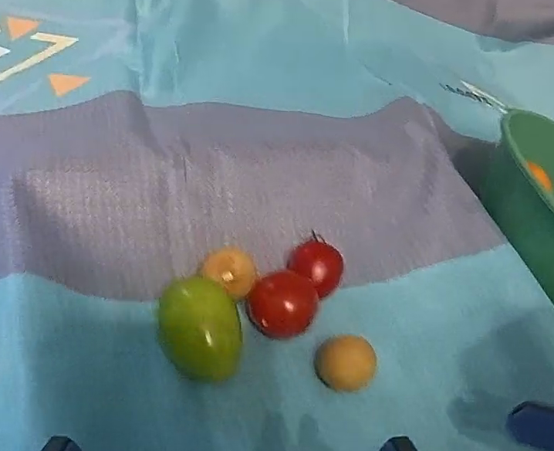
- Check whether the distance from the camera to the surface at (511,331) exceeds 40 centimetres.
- no
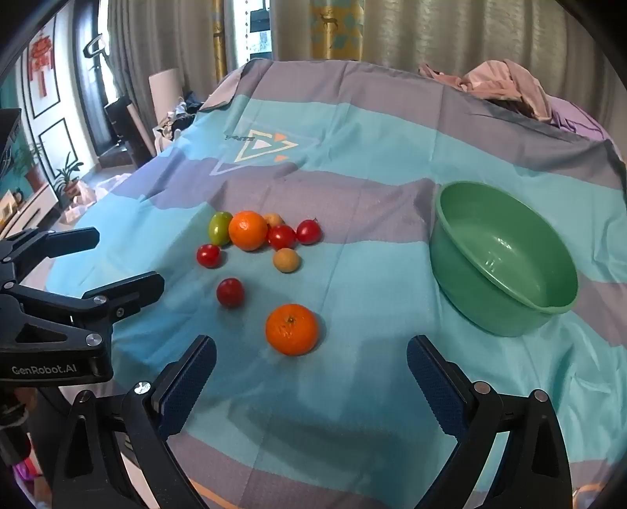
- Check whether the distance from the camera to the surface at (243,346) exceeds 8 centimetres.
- yes
